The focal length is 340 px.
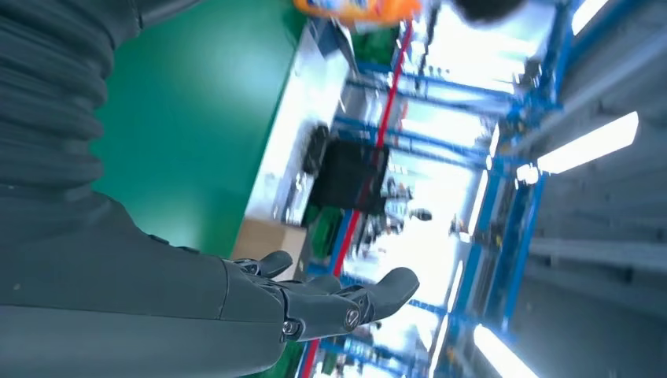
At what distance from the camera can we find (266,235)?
0.804 m

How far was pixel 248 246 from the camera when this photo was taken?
80.3 cm

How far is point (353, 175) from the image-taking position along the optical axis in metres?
2.026

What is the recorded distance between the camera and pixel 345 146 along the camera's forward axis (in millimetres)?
2005

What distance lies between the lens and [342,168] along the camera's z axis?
6.645 ft
